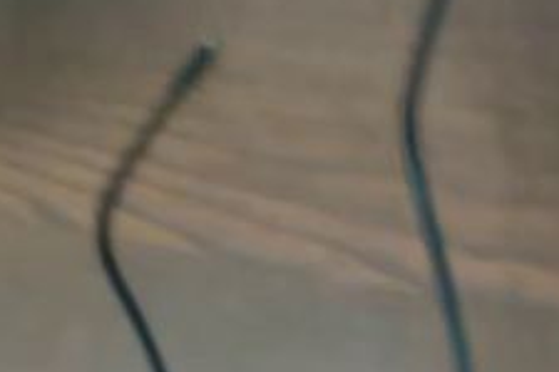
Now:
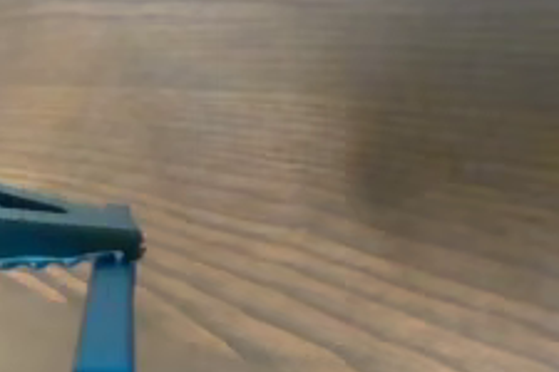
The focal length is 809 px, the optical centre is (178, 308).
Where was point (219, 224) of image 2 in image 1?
out of view
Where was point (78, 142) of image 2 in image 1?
out of view
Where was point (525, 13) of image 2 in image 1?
out of view
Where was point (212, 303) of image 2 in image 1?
out of view
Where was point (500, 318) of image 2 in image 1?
out of view
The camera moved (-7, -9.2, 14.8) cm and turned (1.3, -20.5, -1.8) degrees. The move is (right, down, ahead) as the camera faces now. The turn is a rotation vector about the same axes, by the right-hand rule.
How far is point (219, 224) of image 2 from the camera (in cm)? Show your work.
In image 1: out of view, so can't triangulate
Depth by eye ≈ 43.1 cm
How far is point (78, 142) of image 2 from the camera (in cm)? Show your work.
In image 1: out of view, so can't triangulate
Depth by eye ≈ 52.5 cm
